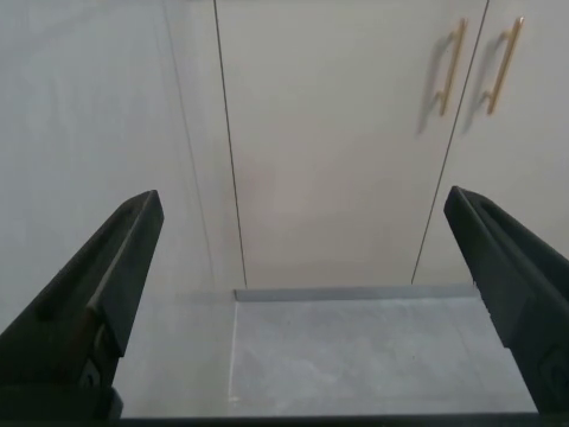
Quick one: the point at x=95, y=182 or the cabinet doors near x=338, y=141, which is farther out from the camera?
The cabinet doors near x=338, y=141
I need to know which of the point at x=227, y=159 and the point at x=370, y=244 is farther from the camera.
The point at x=370, y=244
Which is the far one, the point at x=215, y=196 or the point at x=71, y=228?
The point at x=215, y=196
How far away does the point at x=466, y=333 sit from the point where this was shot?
91.5 centimeters
